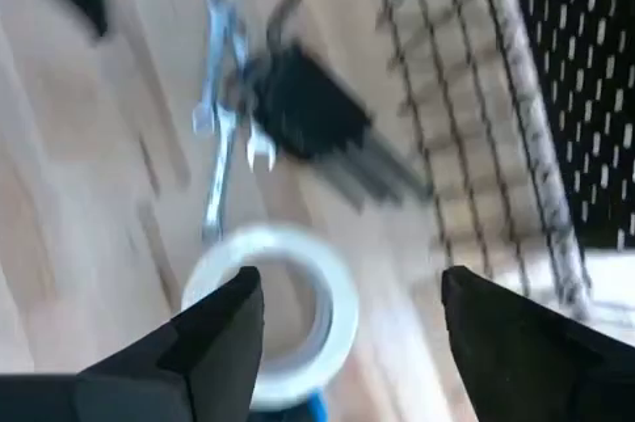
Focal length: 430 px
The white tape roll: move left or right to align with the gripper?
right
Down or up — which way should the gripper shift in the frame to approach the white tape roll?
down
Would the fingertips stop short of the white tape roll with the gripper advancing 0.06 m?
Yes
